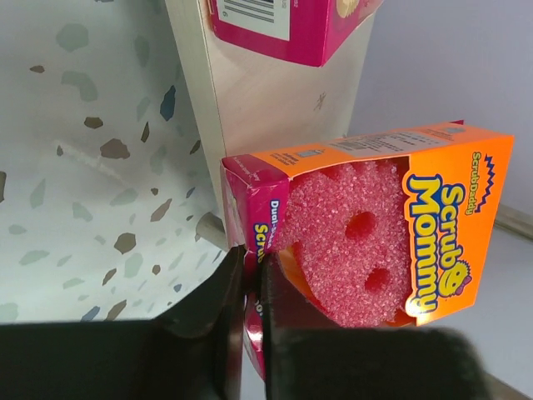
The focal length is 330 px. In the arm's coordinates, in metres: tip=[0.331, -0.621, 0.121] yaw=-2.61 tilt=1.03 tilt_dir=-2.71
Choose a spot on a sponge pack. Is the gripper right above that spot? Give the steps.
Sponge pack: at (380, 218)
Where the gripper would land: (253, 256)
Error right in the picture ≈ 0.039 m
Error up in the picture ≈ 0.014 m
Picture right, in the arm's axes = (cos(yaw), sin(yaw)) = (cos(-2.61), sin(-2.61)) = (-0.862, -0.507)
Picture up, in the arm's axes = (-sin(yaw), cos(yaw)) = (0.507, -0.862)
Move = error right · picture right + error up · picture up = 0.039 · (-0.862, -0.507) + 0.014 · (0.507, -0.862) = (-0.027, -0.032) m
Goal = tip + move = (0.331, -0.621) + (-0.027, -0.032) = (0.304, -0.653) m
Distance to move = √((-0.027)² + (-0.032)²) = 0.042 m
Lined up (within 0.02 m)? 0.042 ≥ 0.02, so no
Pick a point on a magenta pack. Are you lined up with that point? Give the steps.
Magenta pack: at (295, 31)
Where the gripper would land: (253, 256)
Error right in the picture ≈ 0.029 m
Error up in the picture ≈ 0.090 m
Picture right, in the arm's axes = (cos(yaw), sin(yaw)) = (cos(-2.61), sin(-2.61)) = (-0.862, -0.507)
Picture up, in the arm's axes = (-sin(yaw), cos(yaw)) = (0.507, -0.862)
Move = error right · picture right + error up · picture up = 0.029 · (-0.862, -0.507) + 0.090 · (0.507, -0.862) = (0.021, -0.092) m
Goal = tip + move = (0.331, -0.621) + (0.021, -0.092) = (0.352, -0.713) m
Distance to move = √(0.021² + (-0.092)²) = 0.094 m
Lined up (within 0.02 m)? 0.094 ≥ 0.02, so no
